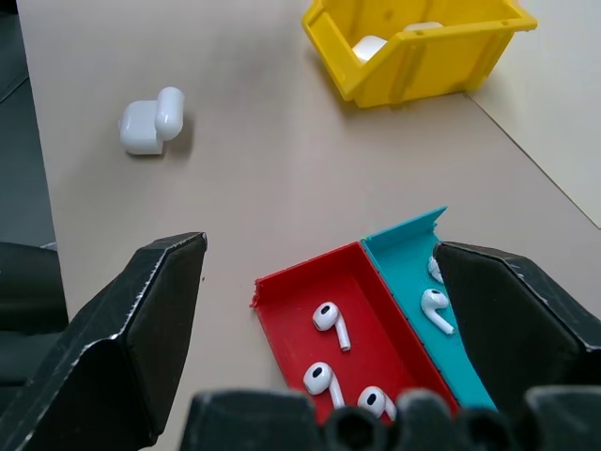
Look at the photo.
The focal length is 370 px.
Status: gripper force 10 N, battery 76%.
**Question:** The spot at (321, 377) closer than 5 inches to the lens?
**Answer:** No.

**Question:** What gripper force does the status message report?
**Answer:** 10 N

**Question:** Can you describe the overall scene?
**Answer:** A black gripper is held over a pale tabletop, with white earbuds sorted into a pair of joined shallow trays below it. A small open white case sits off to the left, and a plastic bin with white items inside is near the top. A dark area is visible past the table's left edge.

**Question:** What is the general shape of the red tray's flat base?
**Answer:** Rectangular

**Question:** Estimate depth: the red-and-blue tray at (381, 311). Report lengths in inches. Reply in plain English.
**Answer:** Roughly 9.0 inches.

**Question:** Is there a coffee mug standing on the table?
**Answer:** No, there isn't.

